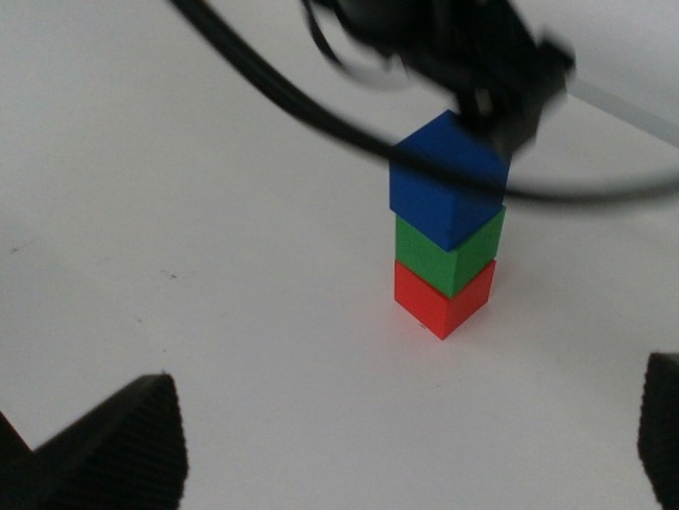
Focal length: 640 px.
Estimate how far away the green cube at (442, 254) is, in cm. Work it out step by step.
Actual size ≈ 6.5 cm
Endpoints: (396, 258), (496, 251)
Apparent size = √((496 − 396)² + (258 − 251)²) = 100 px
Depth = focal length × actual size ÷ apparent size = 640 × 6.5 ÷ 100 = 41.6 cm
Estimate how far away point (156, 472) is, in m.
0.109
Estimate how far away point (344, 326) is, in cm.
45.2
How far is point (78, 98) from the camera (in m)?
0.592
